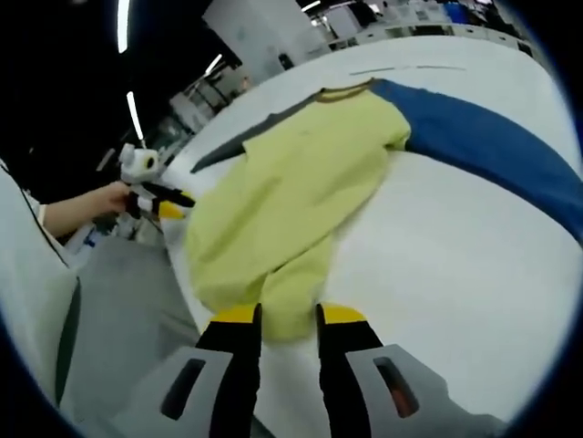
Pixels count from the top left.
So how far away from us is the spot at (450, 190) in this picture? Reply in plain English. -> 10.8cm or so.
Along the viewing direction, how far away is the spot at (317, 68)? Reply in plain English. -> The depth is 61.5cm.
If I'm looking through this camera, how far away is the spot at (166, 140)? Reply in plain English. -> Maybe 438.6cm.
Can you tell how far the spot at (335, 280) is from the camera? Reply in plain English. -> About 12.7cm from the camera.
distance camera the spot at (297, 380)
Reply in plain English. -> Roughly 9.6cm.
How long would a straight line from the spot at (335, 280) to the spot at (335, 318) be? Reply in plain English. -> It's about 4.2cm.
checking depth order, the spot at (335, 318) or the spot at (386, 177) nearer the camera? Reply in plain English. -> Going with the spot at (335, 318).
